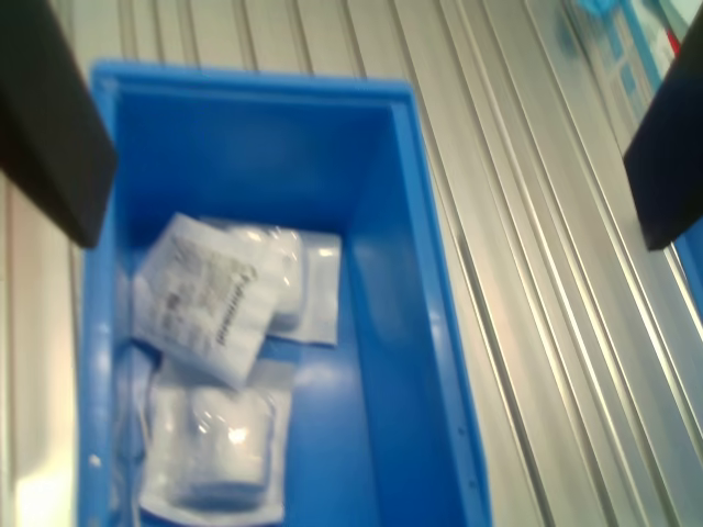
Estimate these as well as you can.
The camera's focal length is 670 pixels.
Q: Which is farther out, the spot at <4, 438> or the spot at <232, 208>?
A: the spot at <232, 208>
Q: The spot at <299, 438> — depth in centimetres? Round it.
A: about 37 cm
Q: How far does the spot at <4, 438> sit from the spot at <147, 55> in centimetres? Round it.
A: about 26 cm
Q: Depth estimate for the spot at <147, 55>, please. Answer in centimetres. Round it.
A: about 46 cm
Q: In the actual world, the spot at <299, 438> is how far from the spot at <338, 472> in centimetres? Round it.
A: about 3 cm
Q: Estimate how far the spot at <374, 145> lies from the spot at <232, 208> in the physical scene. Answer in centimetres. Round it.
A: about 10 cm
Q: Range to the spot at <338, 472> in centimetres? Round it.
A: about 37 cm
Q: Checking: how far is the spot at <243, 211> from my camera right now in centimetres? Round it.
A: about 40 cm
